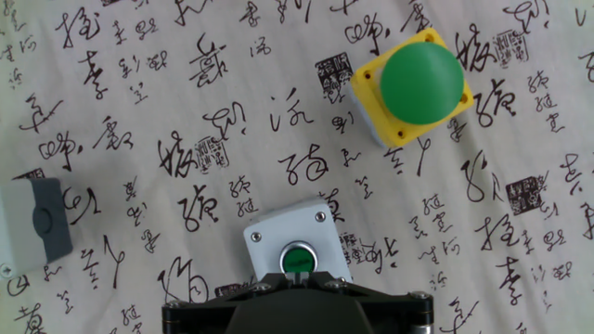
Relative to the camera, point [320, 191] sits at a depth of 39.1cm.
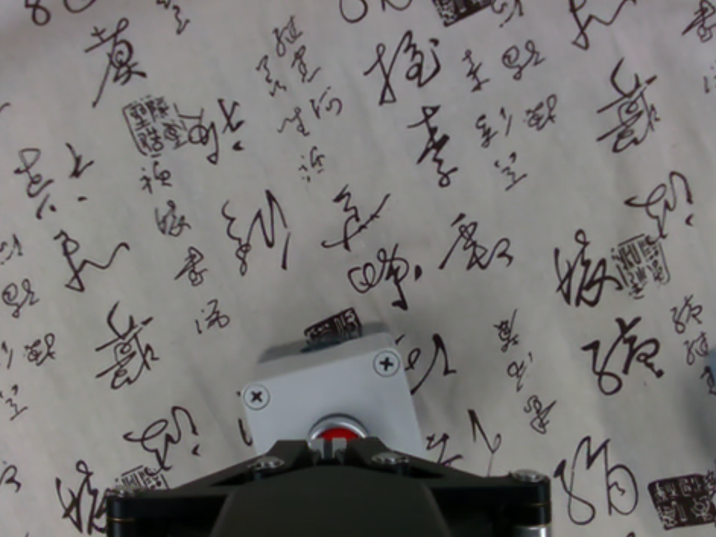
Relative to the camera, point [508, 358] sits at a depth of 38.4cm.
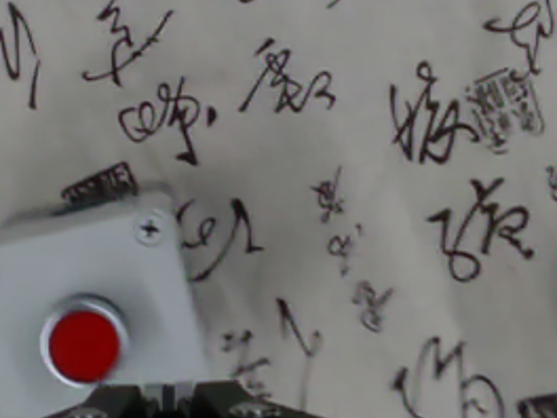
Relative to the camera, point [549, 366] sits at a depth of 42.2cm.
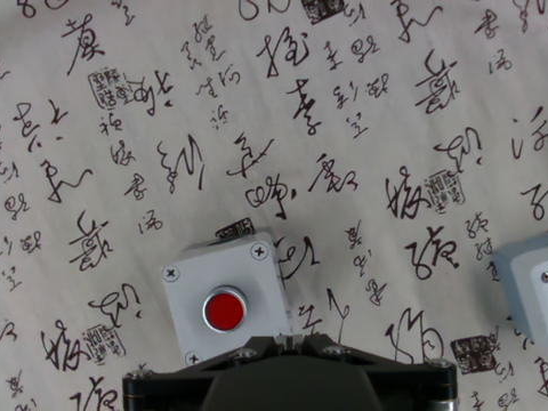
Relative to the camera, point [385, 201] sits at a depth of 40.9cm.
